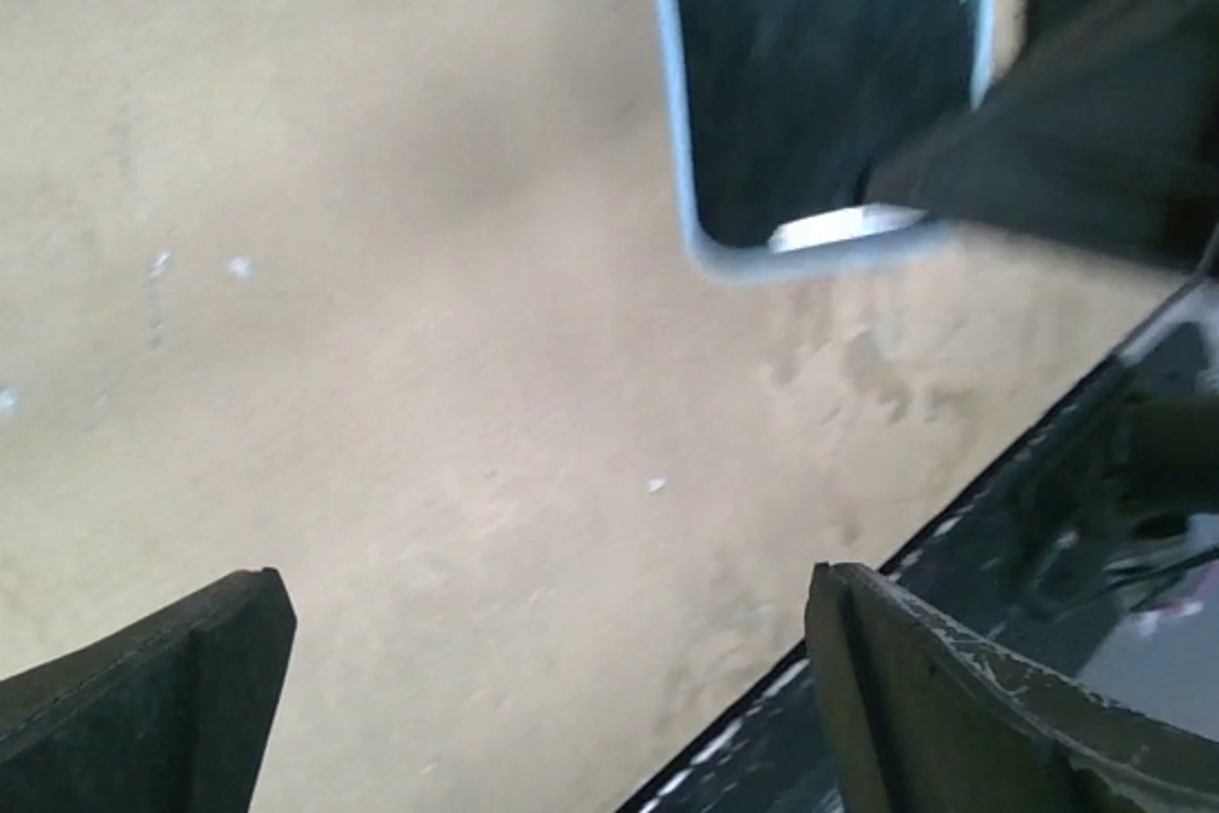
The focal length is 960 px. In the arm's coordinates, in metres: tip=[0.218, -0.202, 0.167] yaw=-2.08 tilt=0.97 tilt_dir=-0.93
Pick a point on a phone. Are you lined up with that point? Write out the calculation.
Phone: pixel (823, 63)
Spot straight below the gripper: (299, 516)
Gap right in the image ≈ 0.092 m
Gap up in the image ≈ 0.113 m
Image right, in the arm's axes = (cos(yaw), sin(yaw)) = (cos(-2.08), sin(-2.08)) = (-0.487, -0.873)
Image up, in the arm's axes = (-sin(yaw), cos(yaw)) = (0.873, -0.487)
Move = gap right × image right + gap up × image up = 0.092 × (-0.487, -0.873) + 0.113 × (0.873, -0.487) = (0.054, -0.135) m
Goal = tip + move = (0.218, -0.202) + (0.054, -0.135) = (0.272, -0.337) m
Length of the move = √(0.054² + (-0.135)²) = 0.145 m
Lined up (within 0.02 m)? 0.145 ≥ 0.02, so no
